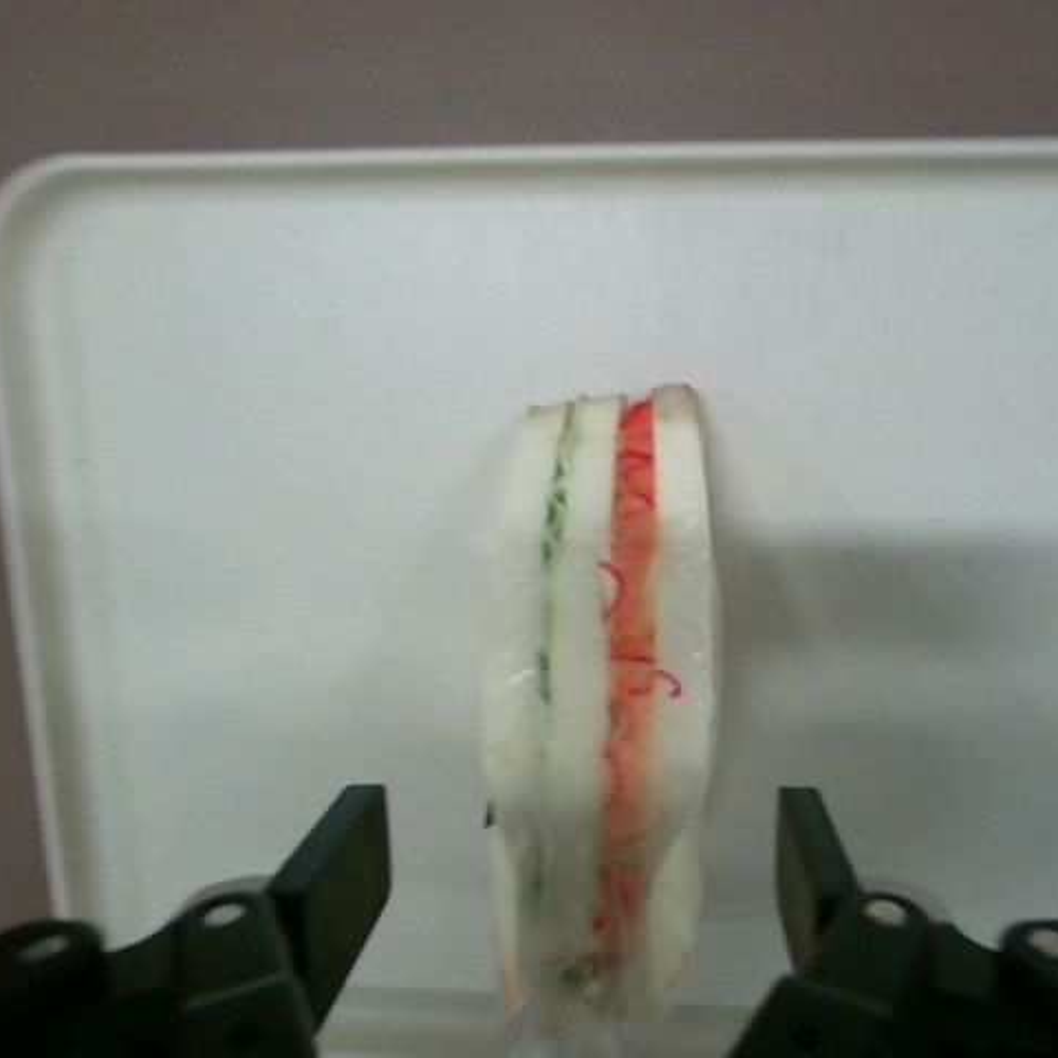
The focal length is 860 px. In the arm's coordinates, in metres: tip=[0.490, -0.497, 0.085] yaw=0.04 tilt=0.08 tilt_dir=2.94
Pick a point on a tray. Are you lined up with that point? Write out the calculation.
Tray: pixel (1026, 386)
Going straight down, the gripper lands at: (588, 814)
Offset right in the image ≈ 0.106 m
Offset up in the image ≈ 0.082 m
Image right, in the arm's axes = (cos(yaw), sin(yaw)) = (cos(0.04), sin(0.04)) = (0.999, 0.040)
Image up, in the arm's axes = (-sin(yaw), cos(yaw)) = (-0.040, 0.999)
Move = offset right · image right + offset up · image up = 0.106 · (0.999, 0.040) + 0.082 · (-0.040, 0.999) = (0.103, 0.086) m
Target = tip + move = (0.490, -0.497) + (0.103, 0.086) = (0.593, -0.411) m
Distance to move = √(0.103² + 0.086²) = 0.134 m
Lined up (within 0.02 m)? 0.134 ≥ 0.02, so no
